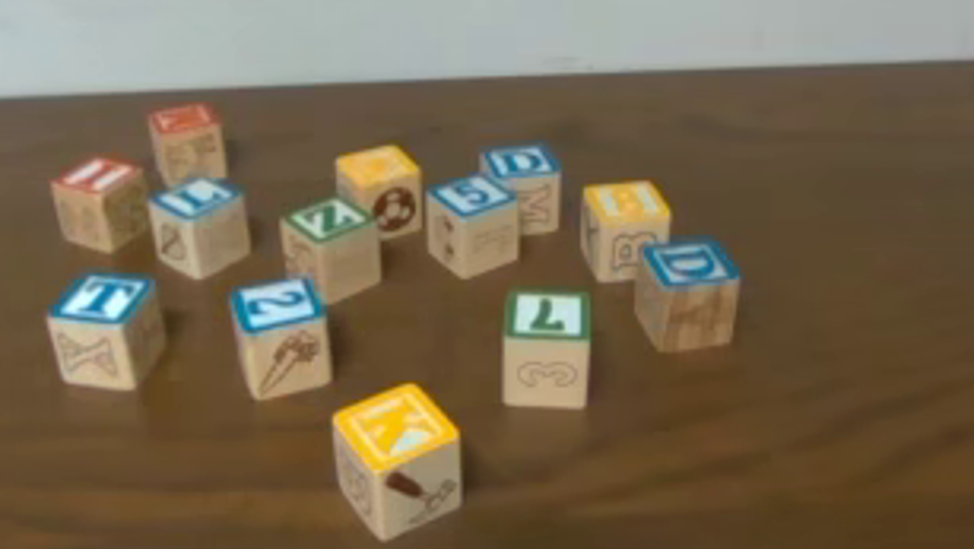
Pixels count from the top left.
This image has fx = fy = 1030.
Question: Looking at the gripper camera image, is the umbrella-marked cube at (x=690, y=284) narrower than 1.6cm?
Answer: No.

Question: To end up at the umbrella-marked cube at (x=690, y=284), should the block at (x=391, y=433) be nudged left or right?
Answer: right

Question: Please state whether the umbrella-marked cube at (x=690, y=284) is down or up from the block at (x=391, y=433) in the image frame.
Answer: up

